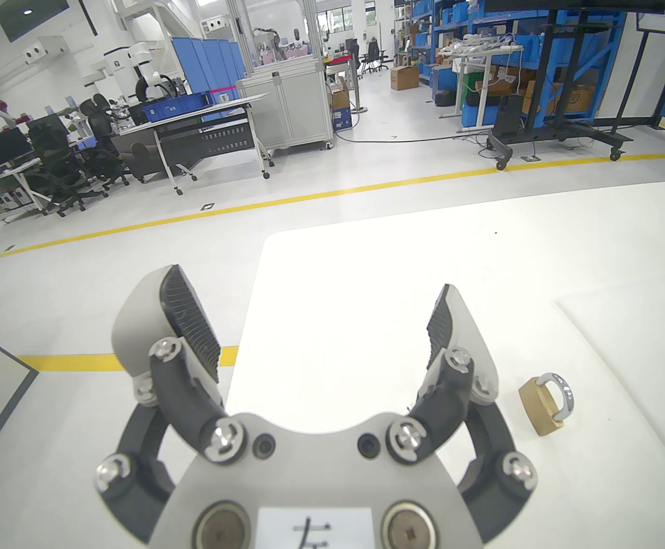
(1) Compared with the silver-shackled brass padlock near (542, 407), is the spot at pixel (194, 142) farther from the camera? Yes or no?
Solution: yes
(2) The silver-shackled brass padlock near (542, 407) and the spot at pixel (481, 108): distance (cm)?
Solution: ~300.6 centimetres
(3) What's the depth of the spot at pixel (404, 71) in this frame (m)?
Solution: ~4.276 metres
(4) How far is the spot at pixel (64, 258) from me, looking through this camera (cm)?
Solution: ~224.7 centimetres
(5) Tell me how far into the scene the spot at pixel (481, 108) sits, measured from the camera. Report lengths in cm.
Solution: ~228.8 centimetres
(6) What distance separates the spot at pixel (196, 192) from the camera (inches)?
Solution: ~111.9 inches
